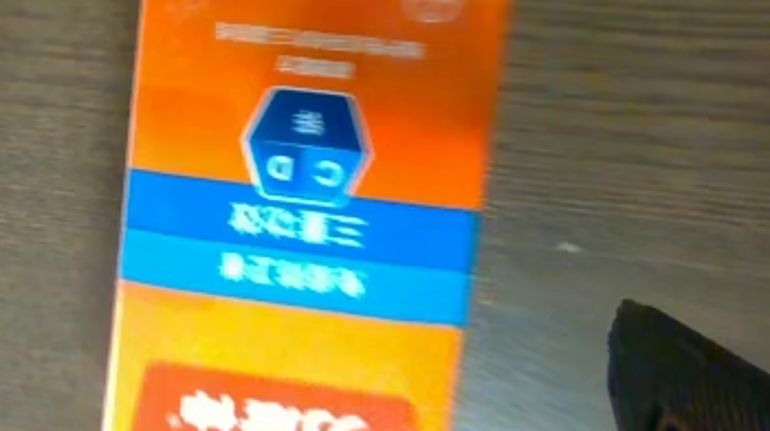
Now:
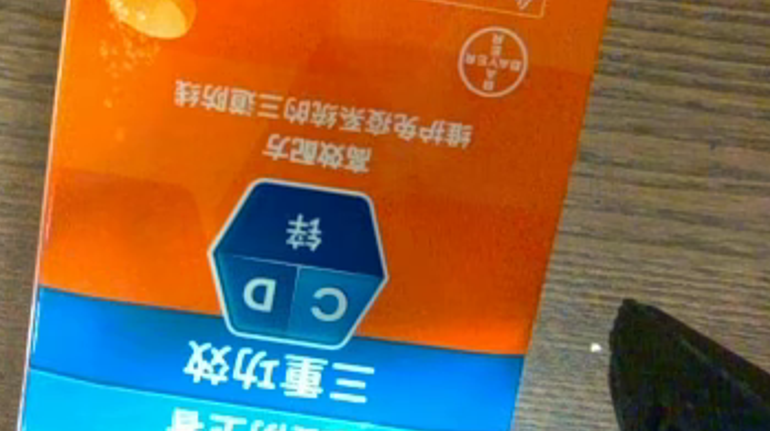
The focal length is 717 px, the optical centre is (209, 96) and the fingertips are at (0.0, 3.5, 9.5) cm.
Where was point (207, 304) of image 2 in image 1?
[243, 176]
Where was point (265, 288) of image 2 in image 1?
[284, 163]
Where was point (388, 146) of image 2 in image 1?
[364, 60]
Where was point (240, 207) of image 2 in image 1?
[263, 107]
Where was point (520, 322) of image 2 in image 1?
[470, 184]
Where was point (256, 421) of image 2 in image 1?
[283, 261]
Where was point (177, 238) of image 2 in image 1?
[221, 130]
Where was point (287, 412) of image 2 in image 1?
[305, 254]
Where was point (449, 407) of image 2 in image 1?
[423, 248]
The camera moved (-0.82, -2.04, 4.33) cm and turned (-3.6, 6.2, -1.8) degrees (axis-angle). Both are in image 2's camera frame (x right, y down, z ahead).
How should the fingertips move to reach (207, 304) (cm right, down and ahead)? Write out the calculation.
Same point in image 1: (243, 176)
Lens distortion: small
Corrected for the turn = (243, 176) rotated by (3.6, -6.2, 1.8) degrees = (164, 130)
Parallax in y = 130 - 304 = -174 px
Pixels from centre = 130 - 96 = 34 px
Depth = (focal length × move down - pixels from centre × move ahead) / parallax = (717 × (-2.04) - 34 × 4.33) / (-174) = (-1462.68 - 147.22) / (-174) = -1609.9 / (-174) = 9.3 cm
Right of the camera = (x - centre x) × depth / focal length = (207 - 209) × 9.3 / 717 = 0.0 cm
Down from the camera = (y - centre y) × depth / focal length = (304 - 96) × 9.3 / 717 = 2.7 cm
From the fingertips = (right, down, depth) - fingertips = (0.0, 2.7, 9.3) - (0.0, 3.5, 9.5) = (0.0, -0.8, -0.2) cm
Between the fingers? yes
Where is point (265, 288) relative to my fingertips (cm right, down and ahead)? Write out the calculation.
Same point in image 1: (284, 163)
Lens distortion: small
Corrected for the turn = (284, 163) rotated by (3.6, -6.2, 1.8) degrees = (205, 119)
Parallax in y = 119 - 288 = -169 px
Pixels from centre = 119 - 96 = 23 px
Depth = (focal length × move down - pixels from centre × move ahead) / parallax = (717 × (-2.04) - 23 × 4.33) / (-169) = (-1462.68 - 99.59) / (-169) = -1562.27 / (-169) = 9.2 cm
Right of the camera = (x - centre x) × depth / focal length = (265 - 209) × 9.2 / 717 = 0.7 cm
Down from the camera = (y - centre y) × depth / focal length = (288 - 96) × 9.2 / 717 = 2.5 cm
From the fingertips = (right, down, depth) - fingertips = (0.7, 2.5, 9.2) - (0.0, 3.5, 9.5) = (0.7, -1.0, -0.3) cm
Between the fingers? maybe
